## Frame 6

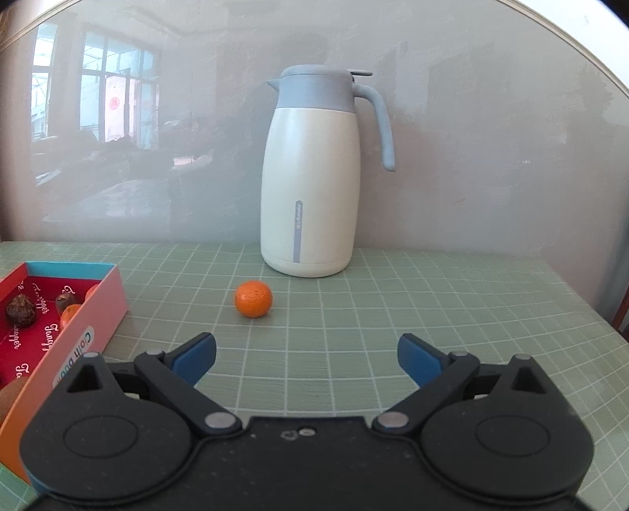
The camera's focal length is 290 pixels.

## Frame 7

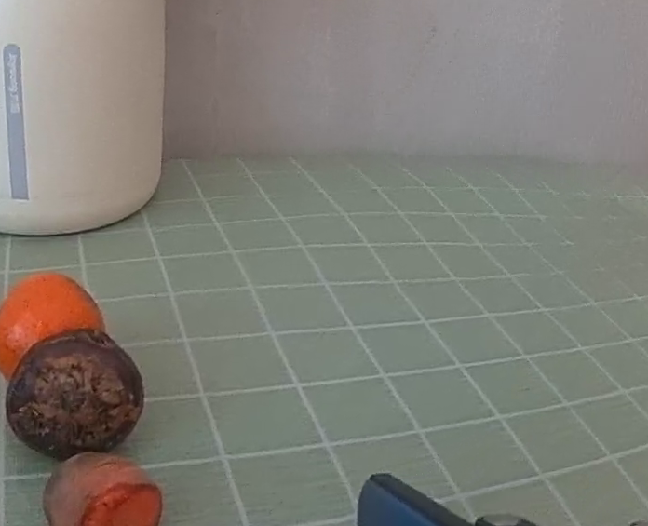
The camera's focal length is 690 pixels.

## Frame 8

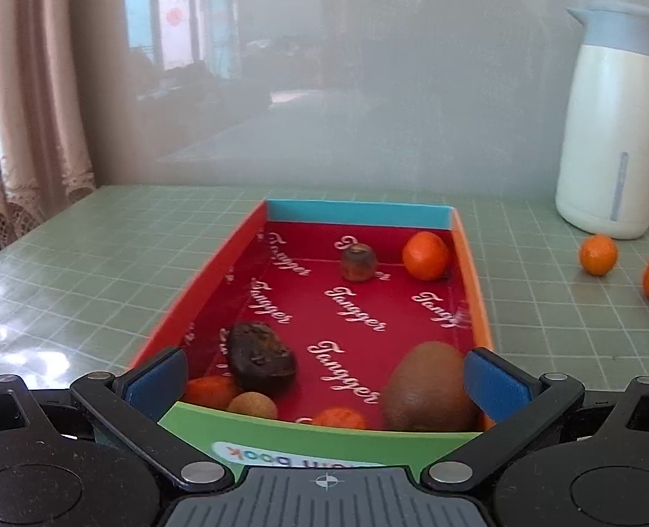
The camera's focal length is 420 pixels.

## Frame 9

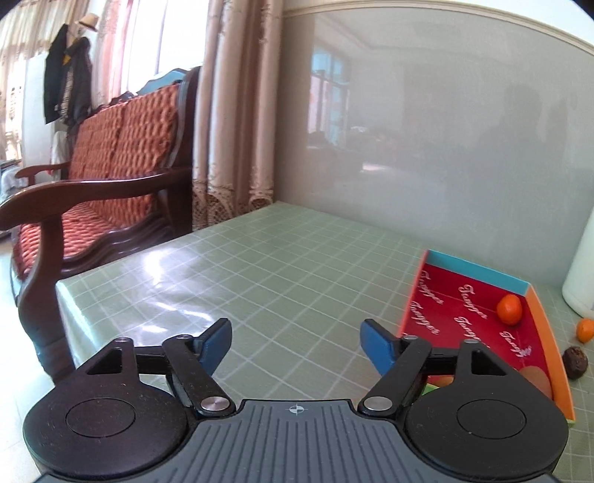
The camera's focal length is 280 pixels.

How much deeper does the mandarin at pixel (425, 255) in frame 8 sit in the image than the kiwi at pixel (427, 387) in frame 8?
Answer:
The mandarin at pixel (425, 255) in frame 8 is farther from the camera than the kiwi at pixel (427, 387) in frame 8 by 14.6cm.
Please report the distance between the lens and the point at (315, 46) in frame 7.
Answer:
Measured from the camera, the point at (315, 46) in frame 7 is 47.8cm away.
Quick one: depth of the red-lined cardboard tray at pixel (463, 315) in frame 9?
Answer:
The estimated depth of the red-lined cardboard tray at pixel (463, 315) in frame 9 from the camera is 30.4cm.
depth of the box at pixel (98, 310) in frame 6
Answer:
The estimated depth of the box at pixel (98, 310) in frame 6 from the camera is 22.2cm.
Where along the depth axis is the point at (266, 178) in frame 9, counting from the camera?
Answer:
In camera coordinates, the point at (266, 178) in frame 9 has a depth of 68.3cm.
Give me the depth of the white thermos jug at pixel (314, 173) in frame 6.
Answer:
The range from the camera to the white thermos jug at pixel (314, 173) in frame 6 is 32.4cm.
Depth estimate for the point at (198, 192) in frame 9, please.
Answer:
The depth of the point at (198, 192) in frame 9 is 66.6cm.
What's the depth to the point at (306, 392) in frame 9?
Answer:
From the lens, the point at (306, 392) in frame 9 is about 20.4cm away.
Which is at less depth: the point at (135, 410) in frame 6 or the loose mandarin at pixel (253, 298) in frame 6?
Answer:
Of the loose mandarin at pixel (253, 298) in frame 6 and the point at (135, 410) in frame 6, the one nearer the lens is the point at (135, 410) in frame 6.
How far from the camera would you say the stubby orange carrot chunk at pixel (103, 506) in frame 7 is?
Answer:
The distance from the camera to the stubby orange carrot chunk at pixel (103, 506) in frame 7 is 16.4cm.
